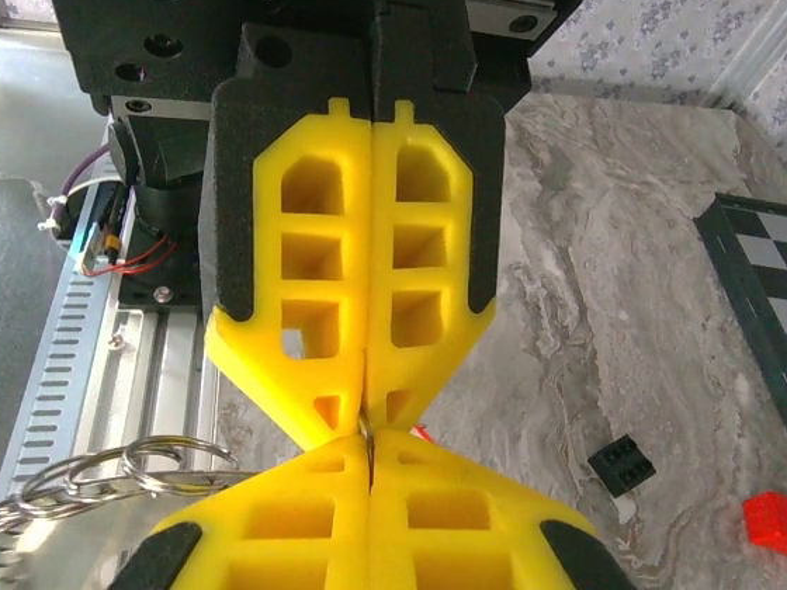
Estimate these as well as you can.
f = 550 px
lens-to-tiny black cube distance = 39.4cm
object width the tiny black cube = 3.5cm
